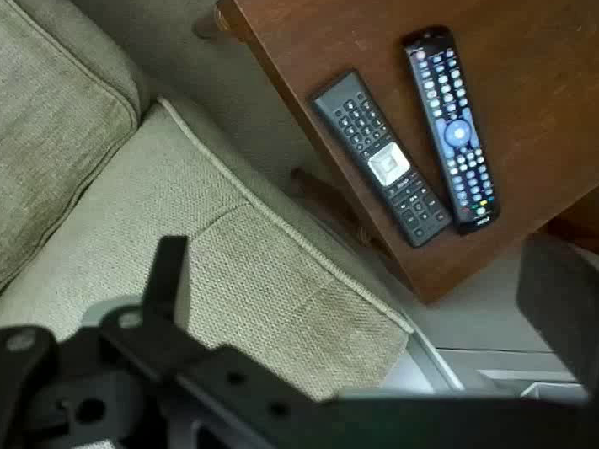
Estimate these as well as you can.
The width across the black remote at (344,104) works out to 42 mm.
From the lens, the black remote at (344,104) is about 578 mm away.
